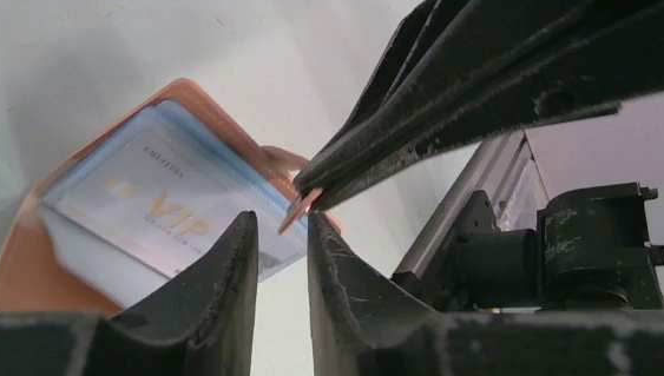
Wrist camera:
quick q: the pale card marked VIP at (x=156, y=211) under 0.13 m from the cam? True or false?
false
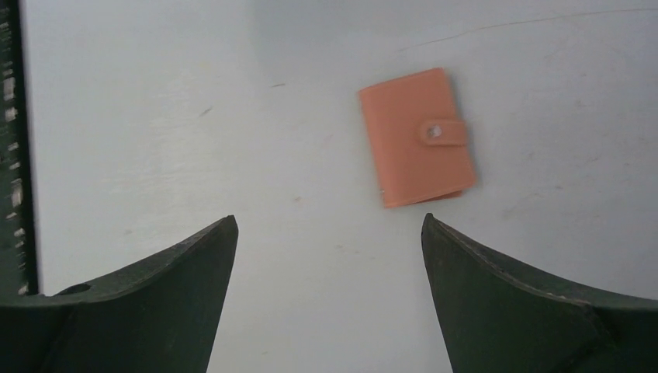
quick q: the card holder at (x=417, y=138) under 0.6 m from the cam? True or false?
true
